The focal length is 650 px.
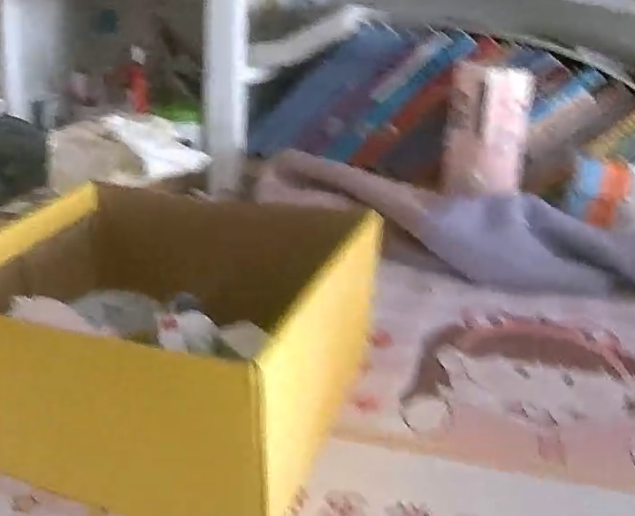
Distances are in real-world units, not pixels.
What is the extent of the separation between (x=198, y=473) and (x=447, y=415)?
0.652ft

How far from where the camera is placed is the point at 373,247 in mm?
453

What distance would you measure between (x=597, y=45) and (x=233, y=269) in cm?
62.9

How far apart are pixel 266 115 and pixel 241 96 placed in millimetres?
82

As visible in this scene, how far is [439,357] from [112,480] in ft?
0.91

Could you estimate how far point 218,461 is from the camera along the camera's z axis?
29.6 centimetres

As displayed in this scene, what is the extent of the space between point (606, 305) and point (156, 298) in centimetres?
42.5

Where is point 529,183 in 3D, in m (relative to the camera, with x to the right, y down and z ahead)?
(0.249, -0.094, 0.758)

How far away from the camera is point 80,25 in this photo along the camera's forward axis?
42.32 inches

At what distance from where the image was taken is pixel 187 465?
30.2 cm

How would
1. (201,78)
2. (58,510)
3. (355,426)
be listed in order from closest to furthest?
(58,510) < (355,426) < (201,78)

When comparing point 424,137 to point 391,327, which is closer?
point 391,327

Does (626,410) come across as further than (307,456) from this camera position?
Yes

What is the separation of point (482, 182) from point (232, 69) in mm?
312

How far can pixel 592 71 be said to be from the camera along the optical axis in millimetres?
695

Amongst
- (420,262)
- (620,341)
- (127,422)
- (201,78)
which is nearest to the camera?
(127,422)

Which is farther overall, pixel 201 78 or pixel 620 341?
pixel 201 78

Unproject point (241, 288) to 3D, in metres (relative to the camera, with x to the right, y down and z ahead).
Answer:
(-0.058, 0.023, 0.503)

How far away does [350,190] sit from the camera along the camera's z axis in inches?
26.80

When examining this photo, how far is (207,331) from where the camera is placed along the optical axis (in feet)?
1.43

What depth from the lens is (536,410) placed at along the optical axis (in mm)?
446

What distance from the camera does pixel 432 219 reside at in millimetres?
628

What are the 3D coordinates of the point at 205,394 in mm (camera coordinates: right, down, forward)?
(-49, 58, 280)
